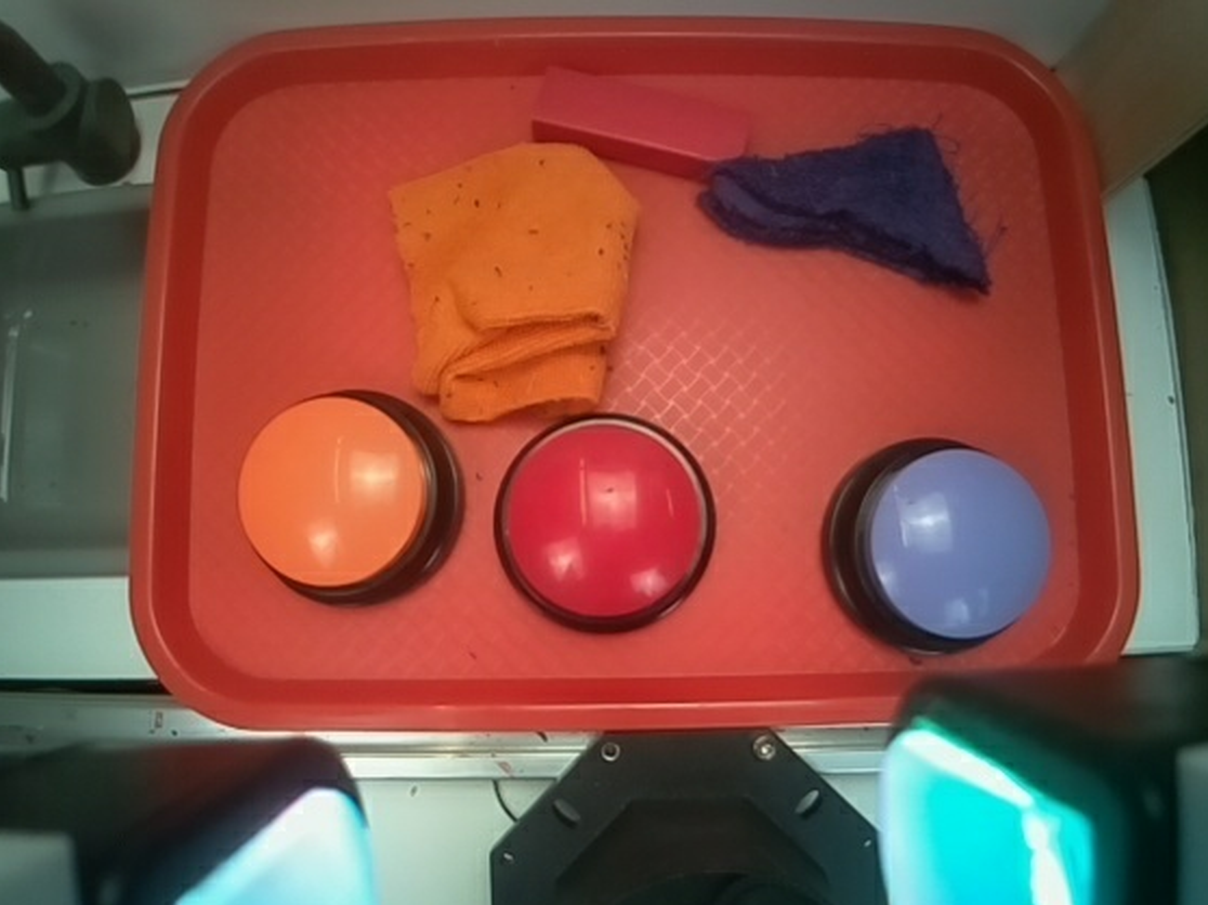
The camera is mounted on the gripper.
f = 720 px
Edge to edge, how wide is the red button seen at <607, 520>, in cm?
8.5 cm

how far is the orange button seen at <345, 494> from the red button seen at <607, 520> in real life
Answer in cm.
10.1 cm

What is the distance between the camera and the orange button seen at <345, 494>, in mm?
271 mm

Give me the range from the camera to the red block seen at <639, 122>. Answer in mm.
299 mm

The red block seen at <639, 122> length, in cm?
9.2 cm

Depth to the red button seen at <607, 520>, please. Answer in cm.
27.2 cm

